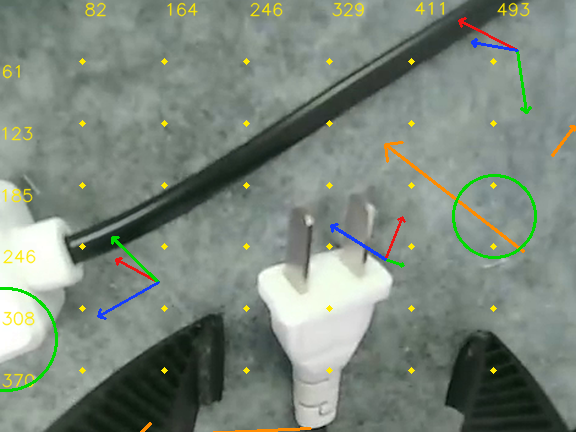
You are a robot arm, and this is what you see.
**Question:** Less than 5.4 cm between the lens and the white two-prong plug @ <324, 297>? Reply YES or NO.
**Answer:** NO

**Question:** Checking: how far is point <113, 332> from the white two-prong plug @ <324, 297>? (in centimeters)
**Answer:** 4.5

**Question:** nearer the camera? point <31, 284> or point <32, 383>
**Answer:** point <31, 284>

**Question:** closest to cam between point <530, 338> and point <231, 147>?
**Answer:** point <231, 147>

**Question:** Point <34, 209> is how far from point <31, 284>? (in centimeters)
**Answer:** 1.8

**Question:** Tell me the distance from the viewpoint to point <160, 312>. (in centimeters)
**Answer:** 11.3

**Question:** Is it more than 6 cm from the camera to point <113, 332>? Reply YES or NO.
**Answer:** YES

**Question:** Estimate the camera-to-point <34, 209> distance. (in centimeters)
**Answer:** 10.4

